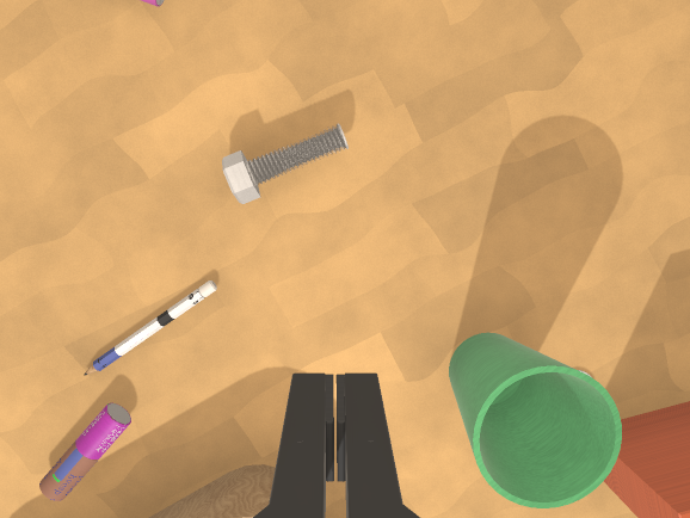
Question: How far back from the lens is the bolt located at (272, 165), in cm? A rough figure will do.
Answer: It's roughly 32 cm from the lens.

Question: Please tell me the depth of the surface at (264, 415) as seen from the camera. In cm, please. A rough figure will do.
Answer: It's 36 cm away.

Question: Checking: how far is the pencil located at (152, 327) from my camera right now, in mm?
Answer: I'd say 344 mm.

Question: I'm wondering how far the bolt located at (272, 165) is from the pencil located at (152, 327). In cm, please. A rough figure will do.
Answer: My estimate is 12 cm.

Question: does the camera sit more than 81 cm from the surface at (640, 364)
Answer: no

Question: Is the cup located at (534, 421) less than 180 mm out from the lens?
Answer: no

